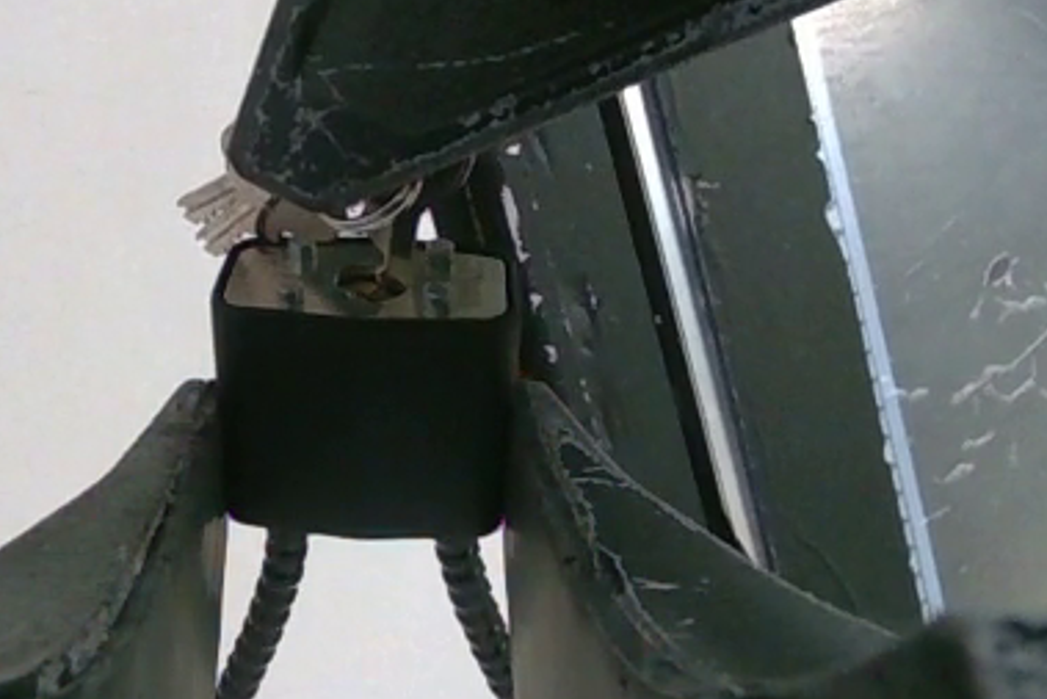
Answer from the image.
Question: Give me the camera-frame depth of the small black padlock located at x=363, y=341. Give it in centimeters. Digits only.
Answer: 12.9

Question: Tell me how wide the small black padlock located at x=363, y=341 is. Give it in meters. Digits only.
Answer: 0.033

